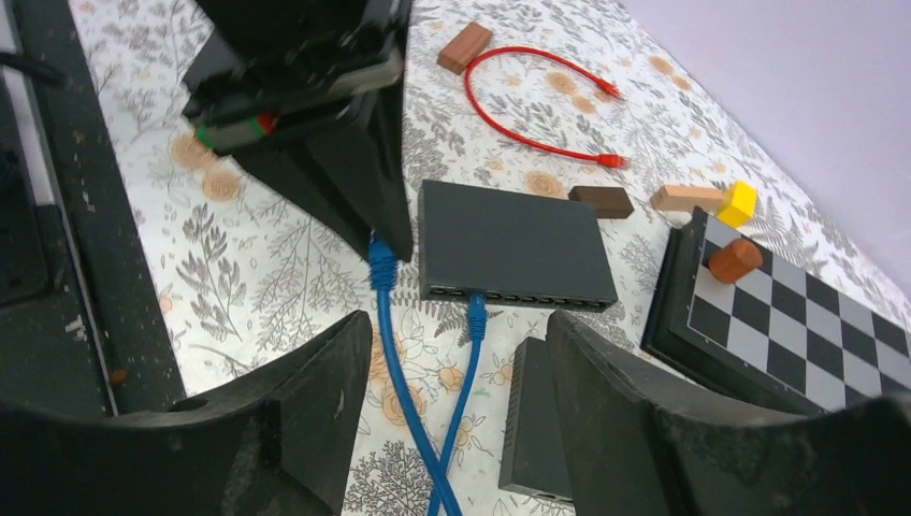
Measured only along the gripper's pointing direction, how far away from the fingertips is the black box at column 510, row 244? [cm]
16.8cm from the fingertips.
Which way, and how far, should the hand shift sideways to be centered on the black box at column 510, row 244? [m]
Around 0.041m to the right.
